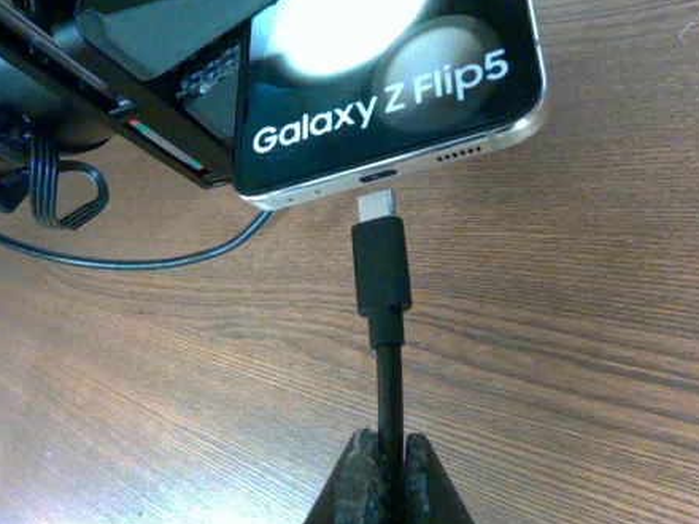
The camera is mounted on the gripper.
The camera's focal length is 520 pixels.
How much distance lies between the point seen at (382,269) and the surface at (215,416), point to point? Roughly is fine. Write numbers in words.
Two hundred fifty-three millimetres.
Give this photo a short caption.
Gripper lining up a cable with a phone
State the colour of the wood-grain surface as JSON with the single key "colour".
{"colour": "brown"}
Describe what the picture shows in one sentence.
A gripper holds a black cable with its metal plug just below the port of a Galaxy Z Flip5 phone, above a brown wood-grain surface.
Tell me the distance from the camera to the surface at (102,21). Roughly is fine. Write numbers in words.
One hundred thirty millimetres.
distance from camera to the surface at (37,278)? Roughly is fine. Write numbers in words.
Six hundred one millimetres.
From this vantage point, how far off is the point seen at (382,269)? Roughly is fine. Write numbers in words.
One hundred millimetres.
